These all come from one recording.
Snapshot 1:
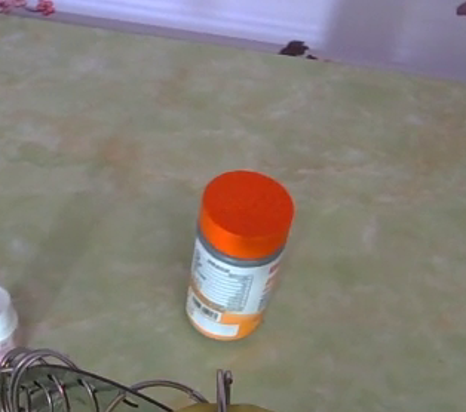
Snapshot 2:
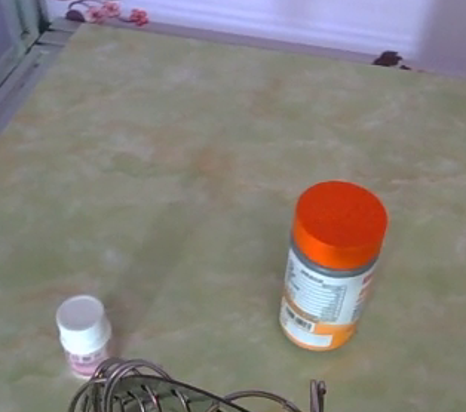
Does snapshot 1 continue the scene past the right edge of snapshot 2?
yes
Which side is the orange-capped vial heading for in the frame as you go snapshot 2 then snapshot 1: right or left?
left
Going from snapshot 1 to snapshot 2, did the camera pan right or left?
left
